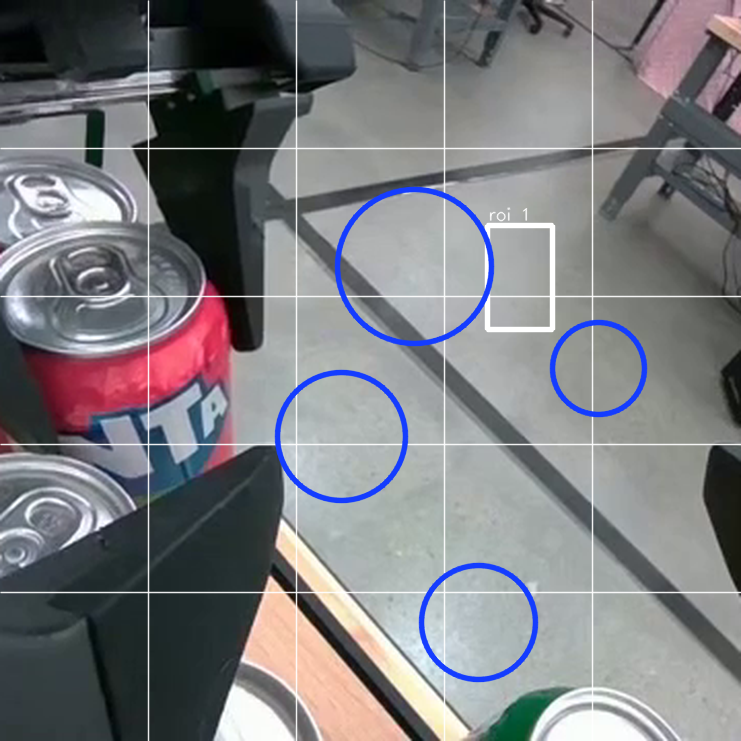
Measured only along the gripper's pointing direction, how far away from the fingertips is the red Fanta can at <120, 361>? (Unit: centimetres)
5.8 cm
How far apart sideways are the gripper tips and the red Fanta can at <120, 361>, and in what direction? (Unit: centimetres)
left: 9.1 cm
